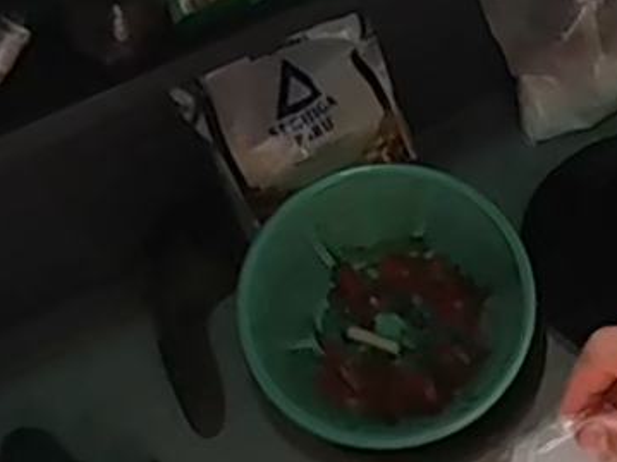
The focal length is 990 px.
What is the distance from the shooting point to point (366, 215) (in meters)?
0.715

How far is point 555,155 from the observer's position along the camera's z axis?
0.868 metres

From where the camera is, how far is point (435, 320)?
0.717m

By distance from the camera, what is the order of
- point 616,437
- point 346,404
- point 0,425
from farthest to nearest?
point 0,425
point 346,404
point 616,437

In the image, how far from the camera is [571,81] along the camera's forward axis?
806mm

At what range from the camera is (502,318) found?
709mm

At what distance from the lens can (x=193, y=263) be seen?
30.55 inches

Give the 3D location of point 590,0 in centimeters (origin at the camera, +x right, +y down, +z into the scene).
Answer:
(21.6, -17.8, 73.8)

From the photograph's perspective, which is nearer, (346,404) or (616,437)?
(616,437)

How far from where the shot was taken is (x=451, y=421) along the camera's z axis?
2.107 ft

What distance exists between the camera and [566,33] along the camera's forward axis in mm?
762

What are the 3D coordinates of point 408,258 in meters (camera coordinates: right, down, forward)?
(0.074, 0.020, 0.734)

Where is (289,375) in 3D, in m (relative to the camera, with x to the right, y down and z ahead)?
(-0.012, 0.101, 0.710)

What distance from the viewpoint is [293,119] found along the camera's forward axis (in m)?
0.709

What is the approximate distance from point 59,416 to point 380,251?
10.47 inches

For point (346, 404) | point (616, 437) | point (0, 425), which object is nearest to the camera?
point (616, 437)

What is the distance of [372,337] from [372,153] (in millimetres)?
138

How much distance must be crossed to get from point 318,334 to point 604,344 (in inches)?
14.72

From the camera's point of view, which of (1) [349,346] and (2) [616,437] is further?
(1) [349,346]

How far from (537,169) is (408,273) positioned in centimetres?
21.3

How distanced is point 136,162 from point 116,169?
18mm

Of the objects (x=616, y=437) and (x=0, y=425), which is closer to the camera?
(x=616, y=437)

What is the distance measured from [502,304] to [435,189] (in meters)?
0.098
